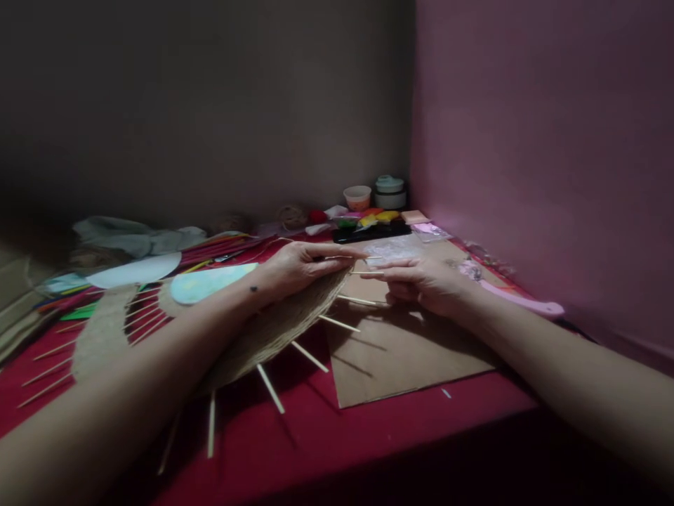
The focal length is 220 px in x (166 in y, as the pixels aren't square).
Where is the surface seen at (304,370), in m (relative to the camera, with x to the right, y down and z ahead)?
(-0.032, 0.162, 0.237)

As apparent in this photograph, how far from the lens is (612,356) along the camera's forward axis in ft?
0.49

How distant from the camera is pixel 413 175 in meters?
0.48

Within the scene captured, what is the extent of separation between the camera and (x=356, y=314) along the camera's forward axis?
0.931 ft

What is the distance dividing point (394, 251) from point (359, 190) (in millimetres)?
243

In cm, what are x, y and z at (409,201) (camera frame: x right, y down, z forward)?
(17.8, -16.7, 52.6)

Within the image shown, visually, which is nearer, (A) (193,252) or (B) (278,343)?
(B) (278,343)

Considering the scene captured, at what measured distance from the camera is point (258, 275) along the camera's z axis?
215 millimetres

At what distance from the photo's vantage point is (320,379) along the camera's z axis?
22.9cm

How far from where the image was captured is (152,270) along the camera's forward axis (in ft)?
1.43

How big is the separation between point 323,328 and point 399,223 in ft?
1.16

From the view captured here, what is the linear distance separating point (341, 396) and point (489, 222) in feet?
1.11

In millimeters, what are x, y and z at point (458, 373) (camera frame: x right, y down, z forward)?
(118, 154, 204)

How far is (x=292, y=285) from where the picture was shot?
0.730ft

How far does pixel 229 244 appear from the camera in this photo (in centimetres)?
49.9

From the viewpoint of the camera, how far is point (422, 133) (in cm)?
39.1

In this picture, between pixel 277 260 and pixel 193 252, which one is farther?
pixel 193 252

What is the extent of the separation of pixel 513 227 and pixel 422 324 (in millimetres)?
213

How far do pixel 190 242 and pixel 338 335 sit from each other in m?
0.44

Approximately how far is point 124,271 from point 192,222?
0.17m
